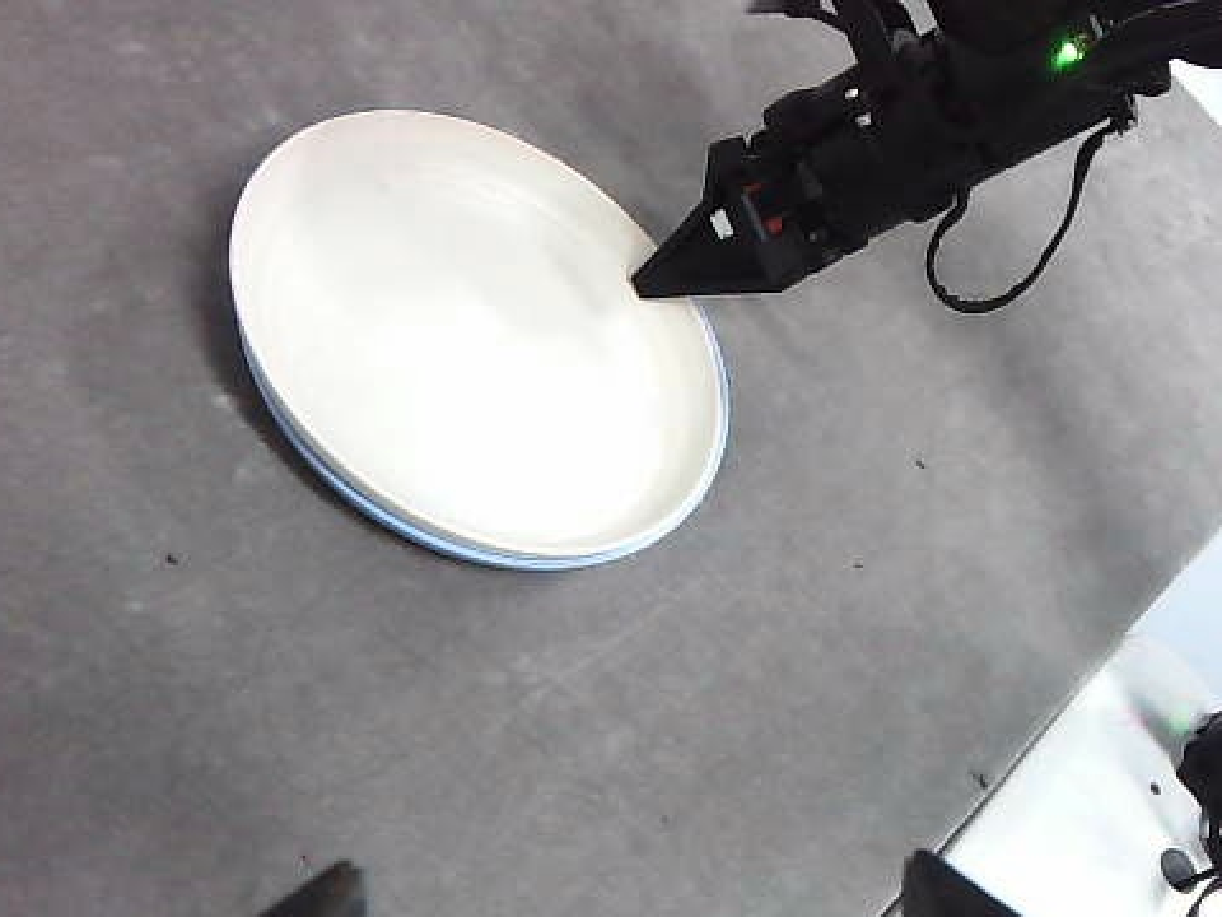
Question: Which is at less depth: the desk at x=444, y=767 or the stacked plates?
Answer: Closer: the desk

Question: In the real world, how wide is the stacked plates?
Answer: Something like 21 centimetres.

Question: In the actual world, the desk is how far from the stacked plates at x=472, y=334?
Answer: Around 19 centimetres, point to point.

